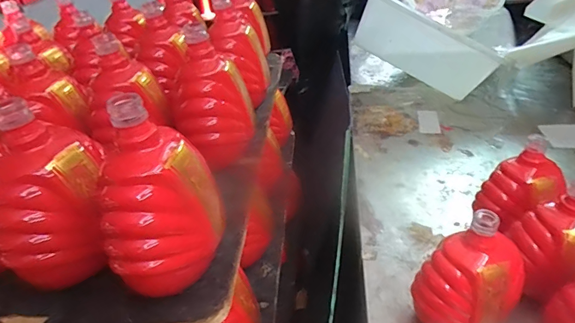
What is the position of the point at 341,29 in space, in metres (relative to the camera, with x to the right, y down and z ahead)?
(0.193, -0.476, 1.450)

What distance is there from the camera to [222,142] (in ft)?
1.587

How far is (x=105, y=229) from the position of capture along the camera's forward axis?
306 mm

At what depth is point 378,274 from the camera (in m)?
0.582

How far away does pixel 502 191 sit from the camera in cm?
58.3

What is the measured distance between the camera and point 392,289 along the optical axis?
558mm

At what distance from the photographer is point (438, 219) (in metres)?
0.682

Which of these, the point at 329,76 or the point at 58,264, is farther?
the point at 329,76

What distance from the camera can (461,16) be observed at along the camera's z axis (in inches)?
48.76

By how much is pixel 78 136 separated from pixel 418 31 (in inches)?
32.82

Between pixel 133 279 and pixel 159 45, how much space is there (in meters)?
0.378

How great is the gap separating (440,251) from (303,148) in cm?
103.8

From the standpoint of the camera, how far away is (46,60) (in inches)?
22.52

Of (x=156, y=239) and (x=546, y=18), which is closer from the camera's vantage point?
(x=156, y=239)

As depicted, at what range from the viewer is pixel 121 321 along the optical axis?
0.339 meters

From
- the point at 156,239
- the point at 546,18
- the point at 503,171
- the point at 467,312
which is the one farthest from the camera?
the point at 546,18

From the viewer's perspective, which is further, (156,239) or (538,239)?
(538,239)

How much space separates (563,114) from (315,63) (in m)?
0.783

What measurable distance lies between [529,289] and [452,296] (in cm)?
11.9

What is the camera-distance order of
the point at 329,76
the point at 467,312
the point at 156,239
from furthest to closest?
1. the point at 329,76
2. the point at 467,312
3. the point at 156,239

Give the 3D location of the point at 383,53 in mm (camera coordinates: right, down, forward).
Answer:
(246, -277, 1030)

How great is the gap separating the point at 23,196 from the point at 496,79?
3.564 ft

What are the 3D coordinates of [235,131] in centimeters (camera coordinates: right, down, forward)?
(-6.4, -3.7, 49.4)
